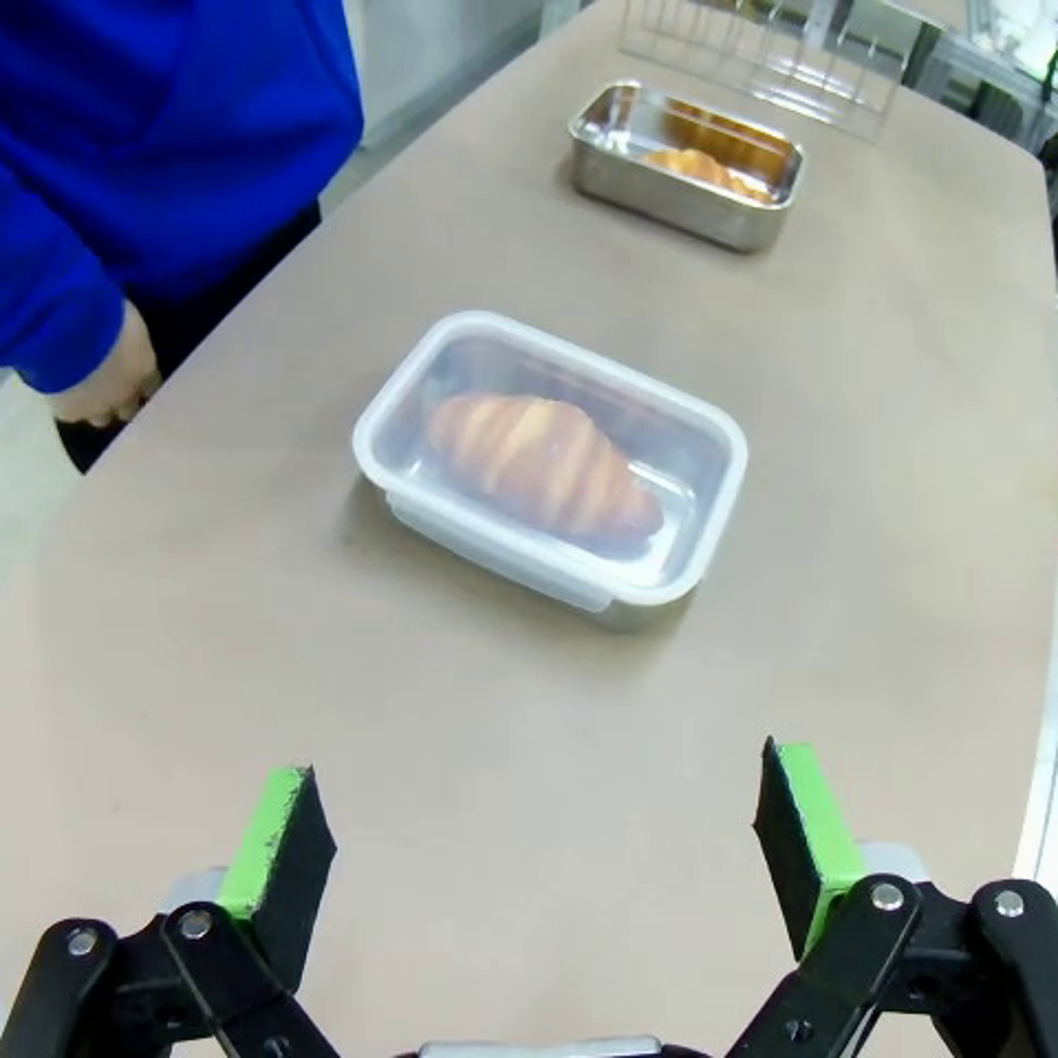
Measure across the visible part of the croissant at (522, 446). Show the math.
Real size ≈ 14.1 cm
Opposite edges: (445, 399), (656, 528)
Size in pixels = √((656 - 445)² + (528 - 399)²) = 247 px
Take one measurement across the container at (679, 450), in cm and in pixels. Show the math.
Real size ≈ 19.3 cm
Opposite edges: (381, 390), (718, 539)
Size in pixels = √((718 - 381)² + (539 - 390)²) = 368 px
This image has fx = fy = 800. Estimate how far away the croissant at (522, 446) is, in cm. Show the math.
Distance = focal length × real size / size in pixels = 800 × 14.1 / 247 = 45.7 cm
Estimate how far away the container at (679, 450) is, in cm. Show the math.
Distance = focal length × real size / size in pixels = 800 × 19.3 / 368 = 42.0 cm
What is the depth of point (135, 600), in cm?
40.5
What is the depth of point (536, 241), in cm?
57.6
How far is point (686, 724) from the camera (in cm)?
40.3
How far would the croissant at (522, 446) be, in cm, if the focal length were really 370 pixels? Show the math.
Distance = focal length × real size / size in pixels = 370 × 14.1 / 247 = 21.1 cm
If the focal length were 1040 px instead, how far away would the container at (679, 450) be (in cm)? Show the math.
Distance = focal length × real size / size in pixels = 1040 × 19.3 / 368 = 54.5 cm
